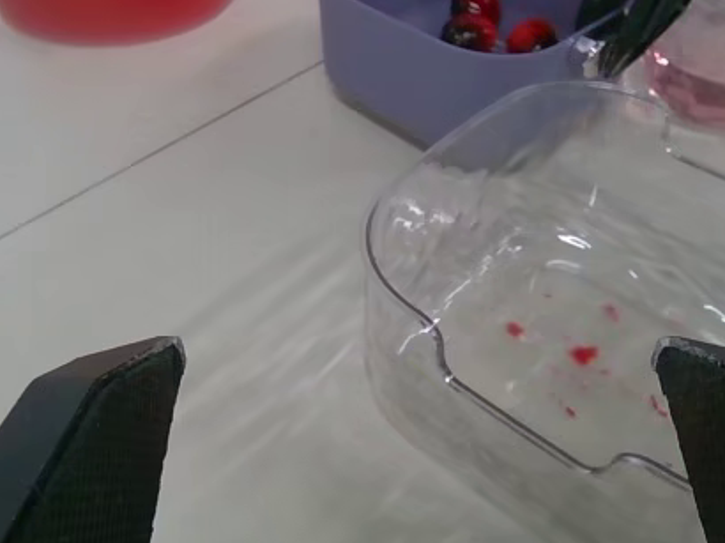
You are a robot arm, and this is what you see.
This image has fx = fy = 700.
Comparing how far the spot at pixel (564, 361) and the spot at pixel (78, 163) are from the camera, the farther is the spot at pixel (78, 163).
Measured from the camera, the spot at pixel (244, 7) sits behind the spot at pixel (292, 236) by 16.8 cm.
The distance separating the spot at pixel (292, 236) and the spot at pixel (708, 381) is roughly 24.2 cm.
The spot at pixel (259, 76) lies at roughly 41.9 cm from the camera.
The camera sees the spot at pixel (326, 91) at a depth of 40.8 cm.
